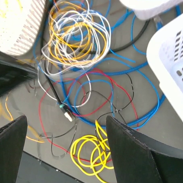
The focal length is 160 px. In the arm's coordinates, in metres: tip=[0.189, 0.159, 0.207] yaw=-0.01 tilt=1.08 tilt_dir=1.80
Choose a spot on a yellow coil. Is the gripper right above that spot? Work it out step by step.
Yellow coil: at (96, 154)
Going straight down, the gripper lands at: (106, 121)
Gap right in the picture: about -0.020 m
Gap up in the picture: about -0.068 m
Picture right, in the arm's axes = (cos(yaw), sin(yaw)) = (cos(-0.01), sin(-0.01)) = (1.000, -0.010)
Picture up, in the arm's axes = (-sin(yaw), cos(yaw)) = (0.010, 1.000)
Move = gap right * picture right + gap up * picture up = -0.020 * (1.000, -0.010) + (-0.068) * (0.010, 1.000) = (-0.021, -0.068) m
Target = tip + move = (0.189, 0.159) + (-0.021, -0.068) = (0.168, 0.091) m
Distance to move = sqrt((-0.021)^2 + (-0.068)^2) = 0.071 m
Lined up (within 0.02 m)? 0.071 >= 0.02, so no
